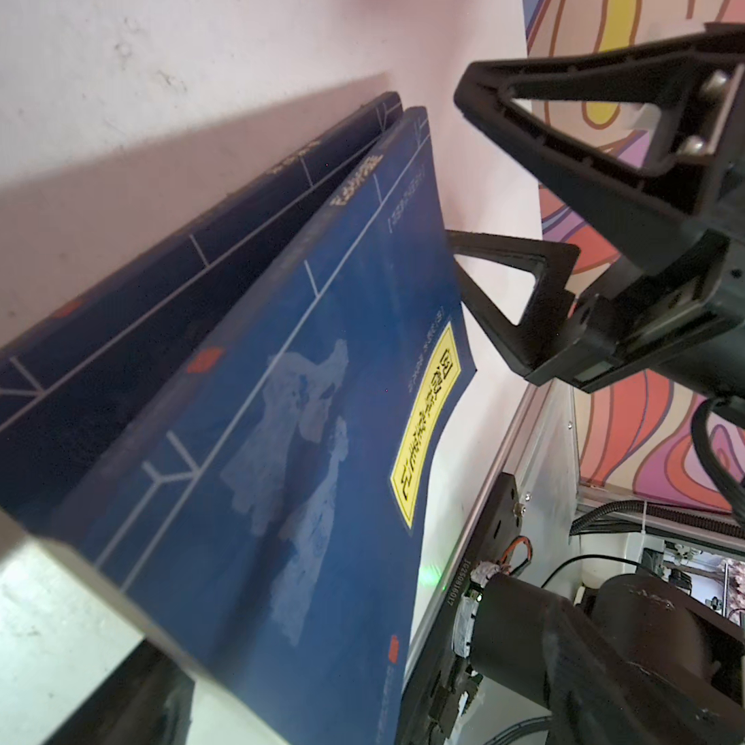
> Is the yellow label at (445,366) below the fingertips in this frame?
No
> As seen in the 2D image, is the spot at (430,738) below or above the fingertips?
Below
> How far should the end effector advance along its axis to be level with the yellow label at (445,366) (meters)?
0.127 metres
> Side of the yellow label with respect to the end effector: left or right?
Right
